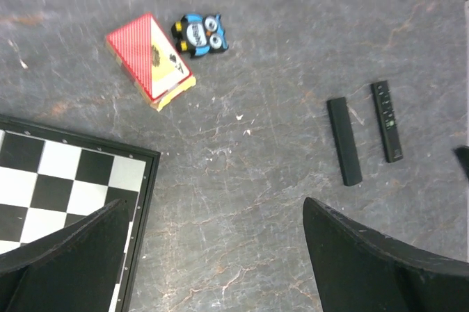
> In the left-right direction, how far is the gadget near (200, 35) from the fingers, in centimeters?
2.1 centimeters to the left
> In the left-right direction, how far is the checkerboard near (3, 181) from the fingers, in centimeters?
21.0 centimeters to the left
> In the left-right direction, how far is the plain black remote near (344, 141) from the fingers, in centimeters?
21.4 centimeters to the right
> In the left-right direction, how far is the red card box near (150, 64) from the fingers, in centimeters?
7.8 centimeters to the left
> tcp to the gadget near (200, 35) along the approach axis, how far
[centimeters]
29.9 centimeters
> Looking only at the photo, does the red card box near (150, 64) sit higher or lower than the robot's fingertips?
higher
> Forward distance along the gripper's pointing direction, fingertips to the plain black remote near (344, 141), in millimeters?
273 millimeters
